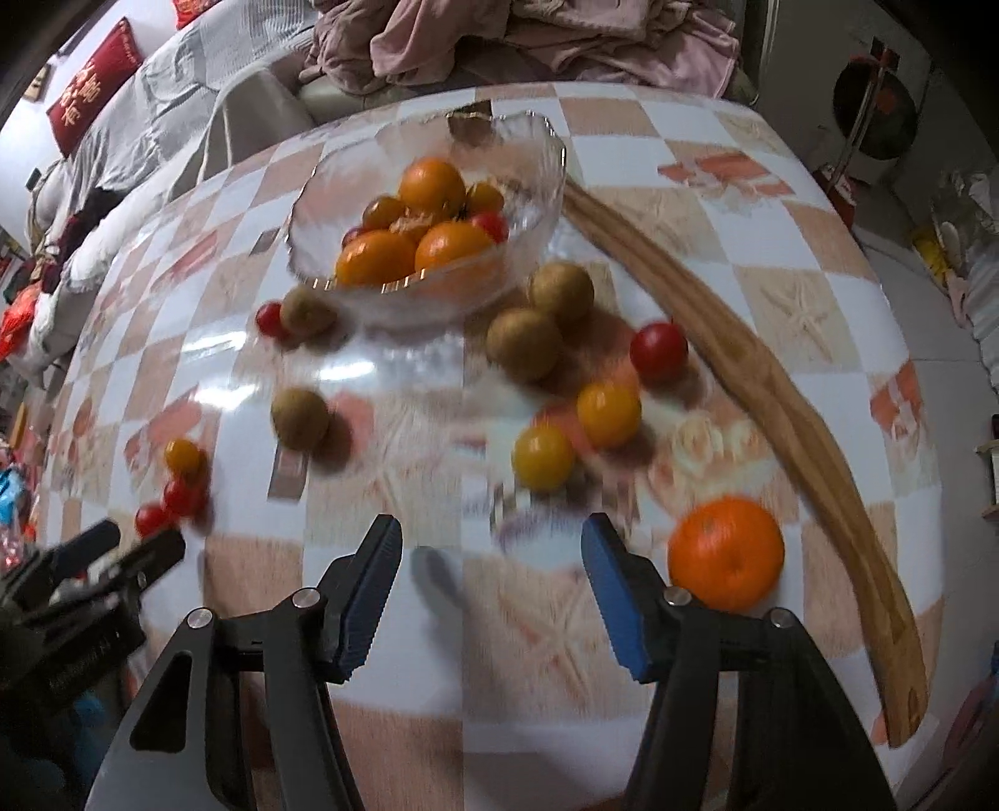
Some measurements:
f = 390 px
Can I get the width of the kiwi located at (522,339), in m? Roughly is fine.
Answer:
0.03 m.
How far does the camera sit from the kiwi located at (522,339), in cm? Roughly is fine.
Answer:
13 cm.
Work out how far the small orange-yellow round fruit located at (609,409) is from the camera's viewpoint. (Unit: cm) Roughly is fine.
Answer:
12 cm.
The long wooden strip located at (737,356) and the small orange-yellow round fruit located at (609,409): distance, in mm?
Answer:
62 mm.
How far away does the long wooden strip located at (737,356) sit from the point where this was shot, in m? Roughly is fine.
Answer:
0.13 m.
